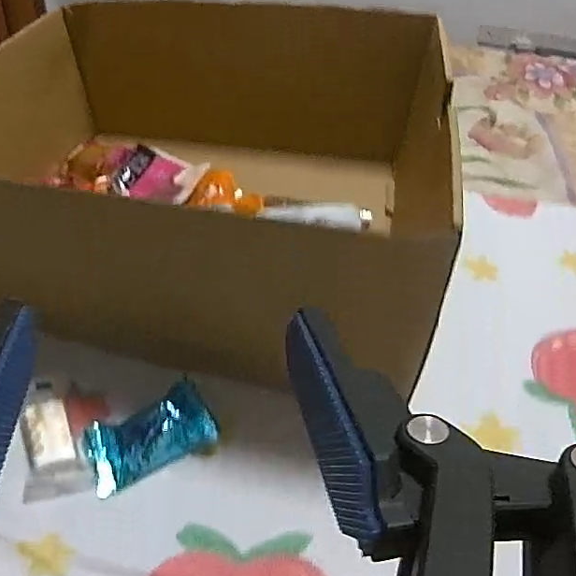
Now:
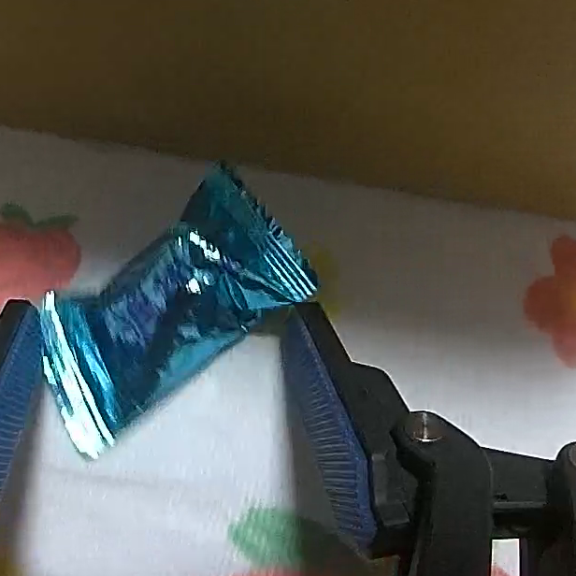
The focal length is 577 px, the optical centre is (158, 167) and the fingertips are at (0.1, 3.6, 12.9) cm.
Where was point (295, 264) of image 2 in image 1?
[212, 418]
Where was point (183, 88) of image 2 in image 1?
[166, 334]
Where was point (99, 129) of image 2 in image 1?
[121, 347]
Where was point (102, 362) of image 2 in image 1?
[118, 455]
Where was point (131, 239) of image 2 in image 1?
[137, 403]
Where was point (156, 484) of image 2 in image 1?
[138, 512]
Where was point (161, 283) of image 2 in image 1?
[151, 423]
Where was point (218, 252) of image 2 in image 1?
[179, 413]
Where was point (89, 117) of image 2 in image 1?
[117, 340]
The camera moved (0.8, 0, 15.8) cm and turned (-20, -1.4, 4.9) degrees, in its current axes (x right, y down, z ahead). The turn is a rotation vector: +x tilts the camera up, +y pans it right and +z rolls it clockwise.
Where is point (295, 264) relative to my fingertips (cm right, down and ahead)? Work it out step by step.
In image 1: (212, 418)
Lens distortion: too large to triangulate
Estimated depth ~ 12.2 cm
Right of the camera = (x - centre x) * depth / focal length = (295 - 158) * 12.2 / 577 = 2.9 cm
Down from the camera = (y - centre y) * depth / focal length = (264 - 167) * 12.2 / 577 = 2.1 cm
Offset = (right, down, depth) - fingertips = (2.9, 2.1, 12.2) - (0.1, 3.6, 12.9) = (2.8, -1.5, -0.7) cm
Would the fingertips close on that exact spot? maybe
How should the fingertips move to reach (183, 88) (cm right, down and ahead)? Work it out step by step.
In image 1: (166, 334)
Lens distortion: too large to triangulate
Estimated depth ~ 13.7 cm
Right of the camera = (x - centre x) * depth / focal length = (183 - 158) * 13.7 / 577 = 0.6 cm
Down from the camera = (y - centre y) * depth / focal length = (88 - 167) * 13.7 / 577 = -1.9 cm
Offset = (right, down, depth) - fingertips = (0.6, -1.9, 13.7) - (0.1, 3.6, 12.9) = (0.5, -5.5, 0.8) cm
Would the fingertips close on that exact spot? no
